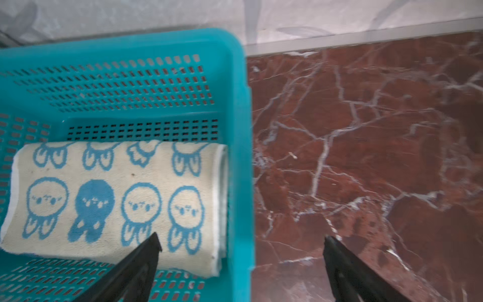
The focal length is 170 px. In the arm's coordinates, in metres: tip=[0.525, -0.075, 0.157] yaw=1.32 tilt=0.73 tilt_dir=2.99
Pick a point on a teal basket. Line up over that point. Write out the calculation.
Teal basket: pixel (155, 86)
Going straight down, the gripper lands at: (243, 234)
Error right in the image ≈ -0.116 m
Error up in the image ≈ 0.159 m
Image right, in the arm's axes = (cos(yaw), sin(yaw)) = (cos(1.32), sin(1.32)) = (0.248, 0.969)
Image up, in the arm's axes = (-sin(yaw), cos(yaw)) = (-0.969, 0.248)
Move = error right × image right + error up × image up = -0.116 × (0.248, 0.969) + 0.159 × (-0.969, 0.248) = (-0.183, -0.073) m
Target = tip + move = (0.525, -0.075) + (-0.183, -0.073) = (0.342, -0.148) m
Distance to move = √((-0.183)² + (-0.073)²) = 0.197 m
Already lined up (within 0.02 m)? 0.197 ≥ 0.02, so no
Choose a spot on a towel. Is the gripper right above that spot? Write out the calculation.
Towel: pixel (94, 195)
Going straight down, the gripper lands at: (243, 234)
Error right in the image ≈ -0.184 m
Error up in the image ≈ 0.030 m
Image right, in the arm's axes = (cos(yaw), sin(yaw)) = (cos(1.32), sin(1.32)) = (0.248, 0.969)
Image up, in the arm's axes = (-sin(yaw), cos(yaw)) = (-0.969, 0.248)
Move = error right × image right + error up × image up = -0.184 × (0.248, 0.969) + 0.030 × (-0.969, 0.248) = (-0.075, -0.171) m
Target = tip + move = (0.525, -0.075) + (-0.075, -0.171) = (0.450, -0.246) m
Distance to move = √((-0.075)² + (-0.171)²) = 0.187 m
Lined up (within 0.02 m)? 0.187 ≥ 0.02, so no
